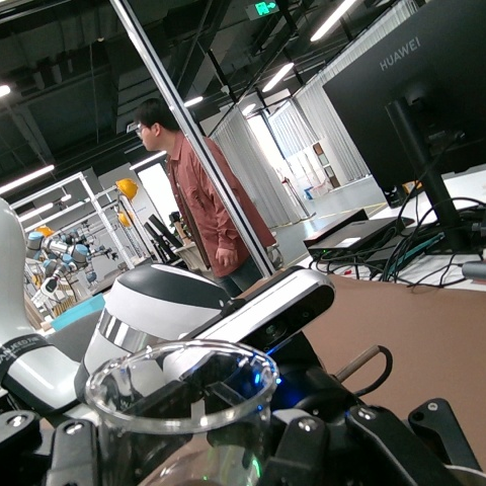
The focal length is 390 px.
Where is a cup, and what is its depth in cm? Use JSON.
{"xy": [184, 410], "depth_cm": 12.8}
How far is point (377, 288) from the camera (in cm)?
80.3
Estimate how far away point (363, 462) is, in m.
0.097
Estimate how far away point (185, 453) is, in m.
0.096
